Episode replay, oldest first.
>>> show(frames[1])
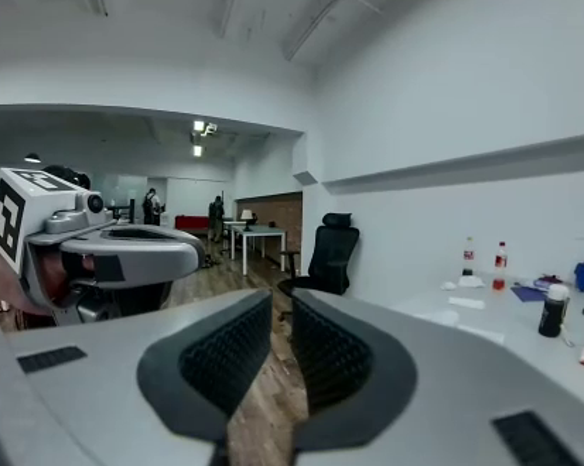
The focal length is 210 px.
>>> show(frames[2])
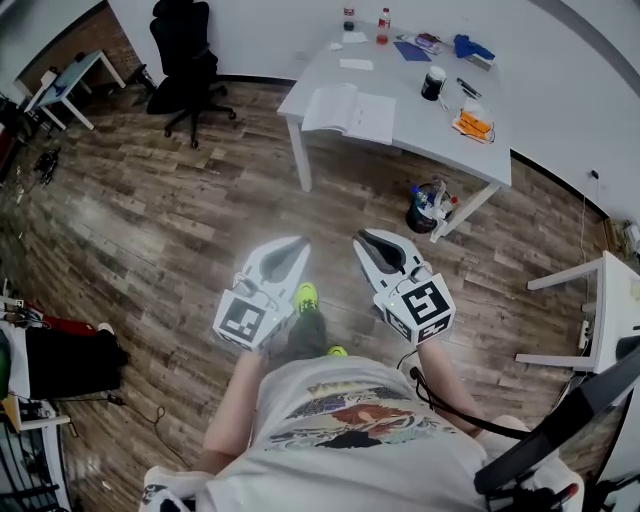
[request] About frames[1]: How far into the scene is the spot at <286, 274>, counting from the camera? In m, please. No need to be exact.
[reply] 3.8 m
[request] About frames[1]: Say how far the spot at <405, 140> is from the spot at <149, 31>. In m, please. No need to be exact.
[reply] 3.0 m
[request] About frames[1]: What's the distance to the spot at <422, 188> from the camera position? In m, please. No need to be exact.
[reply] 1.6 m
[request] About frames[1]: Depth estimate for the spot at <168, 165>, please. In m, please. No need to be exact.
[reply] 4.3 m
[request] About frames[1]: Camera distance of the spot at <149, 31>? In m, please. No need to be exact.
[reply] 1.5 m
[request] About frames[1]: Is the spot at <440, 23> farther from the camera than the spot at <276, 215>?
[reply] no
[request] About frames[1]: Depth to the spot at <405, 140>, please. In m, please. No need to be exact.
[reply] 1.5 m
